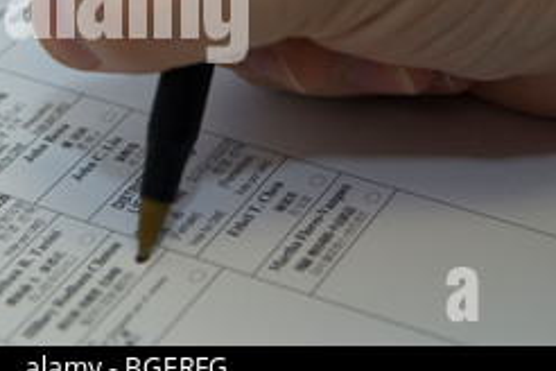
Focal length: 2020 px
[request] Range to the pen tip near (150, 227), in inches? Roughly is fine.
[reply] 16
